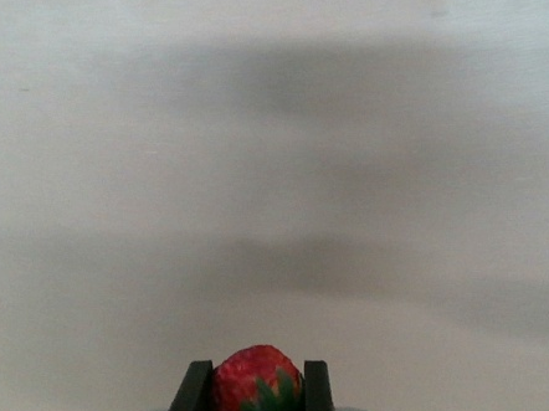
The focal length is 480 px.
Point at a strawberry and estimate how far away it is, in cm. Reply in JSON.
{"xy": [257, 384], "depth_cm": 13.0}
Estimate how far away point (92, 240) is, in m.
0.299
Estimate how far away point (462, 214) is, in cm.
22.3
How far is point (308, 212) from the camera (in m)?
0.247
